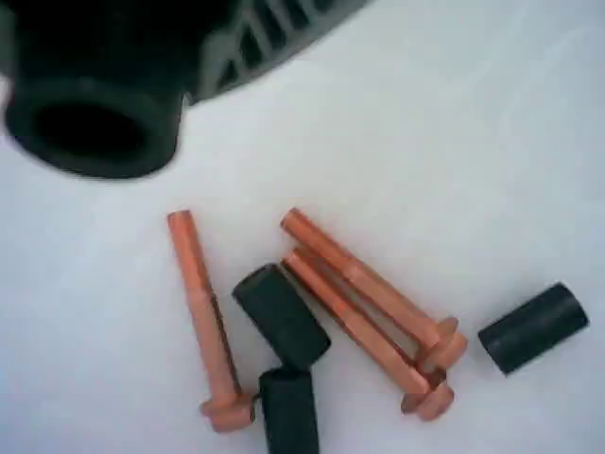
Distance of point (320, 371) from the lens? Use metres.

0.312 metres

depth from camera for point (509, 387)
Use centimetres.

31.7 centimetres

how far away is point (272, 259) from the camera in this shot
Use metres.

0.327 metres

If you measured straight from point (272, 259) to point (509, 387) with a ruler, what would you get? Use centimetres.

19.9 centimetres

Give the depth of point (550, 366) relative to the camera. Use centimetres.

31.8 centimetres

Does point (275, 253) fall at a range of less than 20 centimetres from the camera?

nope

